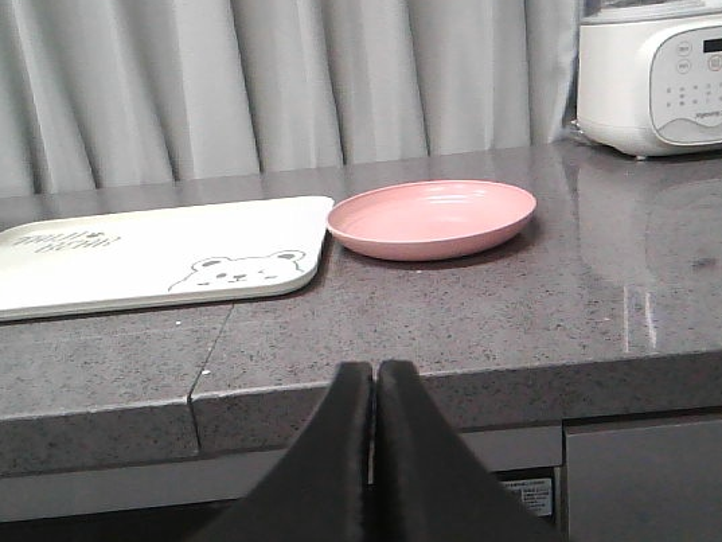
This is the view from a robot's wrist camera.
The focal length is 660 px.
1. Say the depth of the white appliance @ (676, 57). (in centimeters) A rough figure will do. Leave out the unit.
74
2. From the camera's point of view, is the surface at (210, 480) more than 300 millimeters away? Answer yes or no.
Yes.
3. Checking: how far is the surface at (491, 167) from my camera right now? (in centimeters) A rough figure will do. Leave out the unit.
89
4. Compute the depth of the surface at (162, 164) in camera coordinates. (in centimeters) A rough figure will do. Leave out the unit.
102
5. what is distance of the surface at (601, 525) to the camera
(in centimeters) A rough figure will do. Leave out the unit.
46
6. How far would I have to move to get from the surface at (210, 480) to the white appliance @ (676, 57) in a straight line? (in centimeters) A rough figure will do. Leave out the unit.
66
